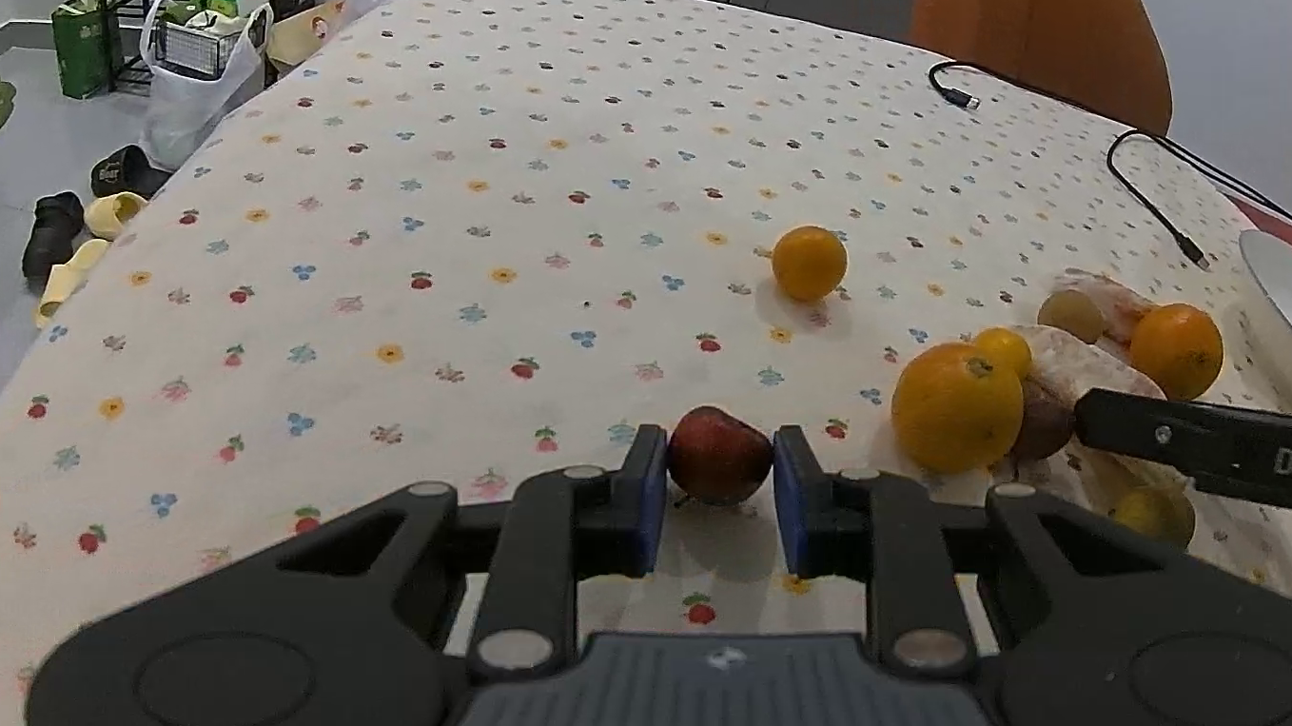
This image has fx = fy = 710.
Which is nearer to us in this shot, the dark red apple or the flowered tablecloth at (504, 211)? The dark red apple.
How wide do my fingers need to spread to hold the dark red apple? Approximately 23mm.
